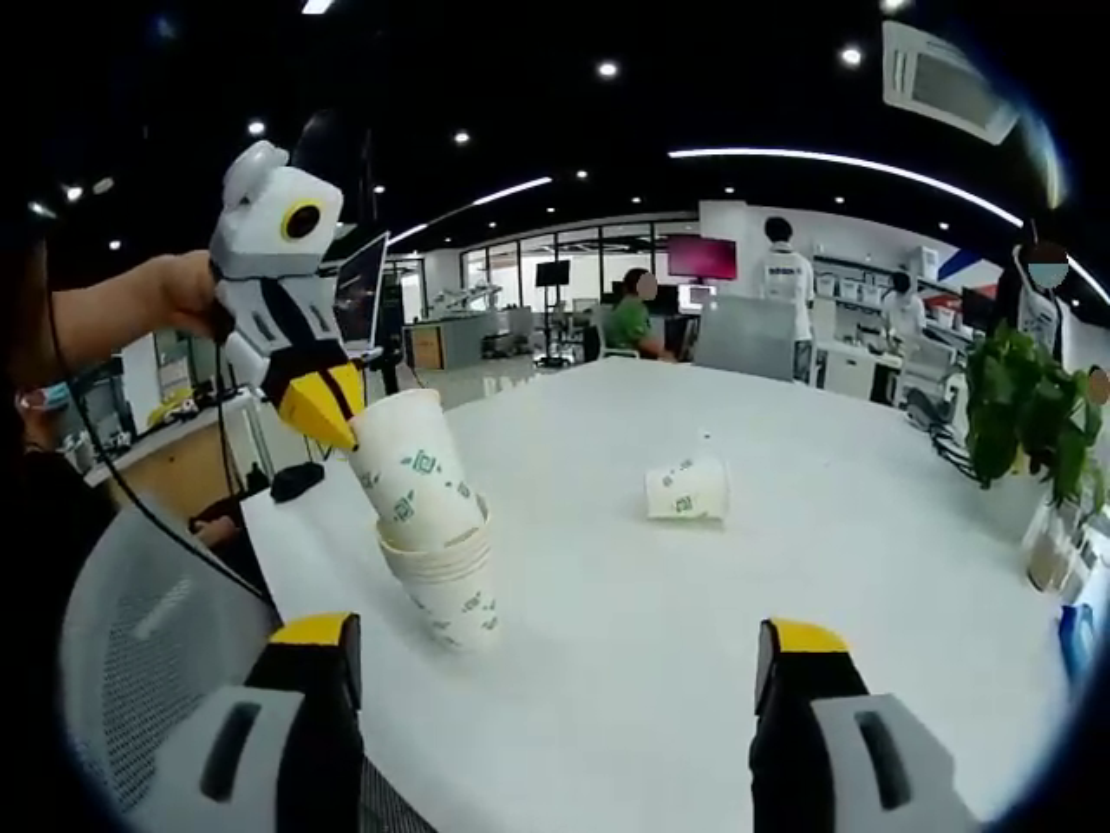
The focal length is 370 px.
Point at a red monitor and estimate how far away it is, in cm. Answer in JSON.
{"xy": [696, 255], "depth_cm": 259.2}
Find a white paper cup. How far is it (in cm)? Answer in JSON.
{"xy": [687, 490], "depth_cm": 33.8}
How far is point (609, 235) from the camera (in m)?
5.087
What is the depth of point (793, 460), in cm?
47.6
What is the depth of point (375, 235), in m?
0.619
